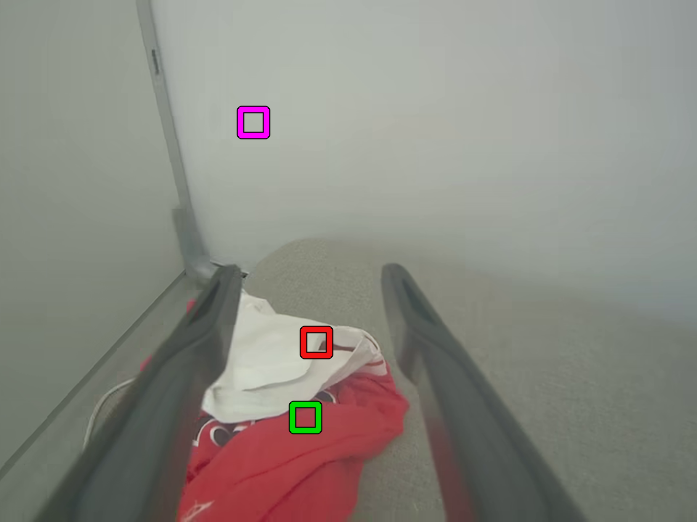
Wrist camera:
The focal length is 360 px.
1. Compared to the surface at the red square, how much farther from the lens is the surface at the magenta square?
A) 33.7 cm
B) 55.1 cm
A)
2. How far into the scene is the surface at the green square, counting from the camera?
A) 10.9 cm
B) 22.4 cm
B)
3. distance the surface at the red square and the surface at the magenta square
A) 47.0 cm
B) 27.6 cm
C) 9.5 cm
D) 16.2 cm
A)
